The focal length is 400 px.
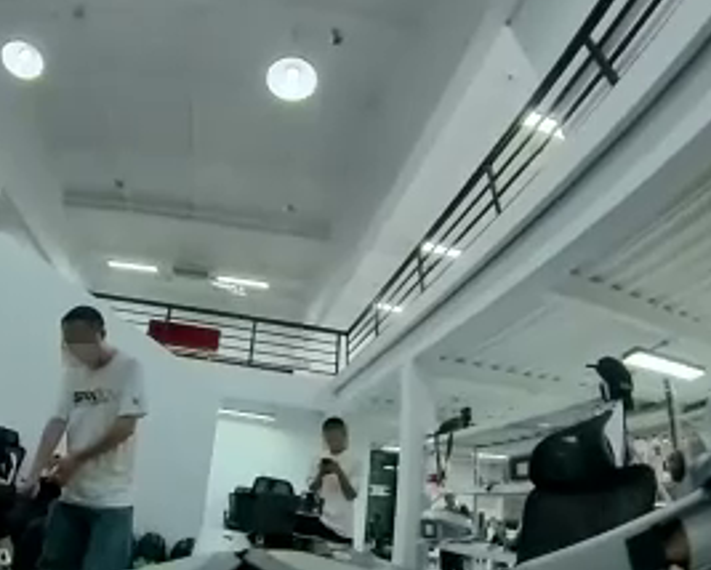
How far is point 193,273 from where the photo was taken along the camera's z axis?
27.380ft

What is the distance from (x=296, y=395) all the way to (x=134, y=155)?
4.594 m

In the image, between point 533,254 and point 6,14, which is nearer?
point 533,254

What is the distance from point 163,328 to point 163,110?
10.576 feet

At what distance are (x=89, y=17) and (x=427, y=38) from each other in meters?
3.938

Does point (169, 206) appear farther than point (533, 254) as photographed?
Yes

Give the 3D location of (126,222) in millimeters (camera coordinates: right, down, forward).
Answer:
(-4350, -1386, 7049)

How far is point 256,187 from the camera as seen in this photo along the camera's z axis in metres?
6.628

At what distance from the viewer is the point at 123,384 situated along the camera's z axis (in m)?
1.521

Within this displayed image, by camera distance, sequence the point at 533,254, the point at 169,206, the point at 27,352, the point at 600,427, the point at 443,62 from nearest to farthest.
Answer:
the point at 600,427
the point at 533,254
the point at 27,352
the point at 443,62
the point at 169,206

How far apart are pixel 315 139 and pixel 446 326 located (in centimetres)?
364.1

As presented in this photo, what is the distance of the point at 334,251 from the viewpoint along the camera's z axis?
800.7cm

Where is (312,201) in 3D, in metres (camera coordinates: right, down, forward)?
(-0.681, -1.423, 6.886)

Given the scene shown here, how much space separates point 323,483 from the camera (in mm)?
2510

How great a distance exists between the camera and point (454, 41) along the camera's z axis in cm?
451.1

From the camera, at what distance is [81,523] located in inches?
50.29

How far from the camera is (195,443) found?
3.649 metres

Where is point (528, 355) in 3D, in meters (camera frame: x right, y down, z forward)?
(1.894, 0.708, 4.416)

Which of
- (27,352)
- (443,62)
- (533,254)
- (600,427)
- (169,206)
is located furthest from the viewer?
(169,206)

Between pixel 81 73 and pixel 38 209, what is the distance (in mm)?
3040

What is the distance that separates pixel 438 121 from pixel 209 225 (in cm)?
440.9

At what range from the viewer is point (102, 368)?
60.28 inches

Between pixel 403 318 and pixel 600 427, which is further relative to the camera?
pixel 403 318
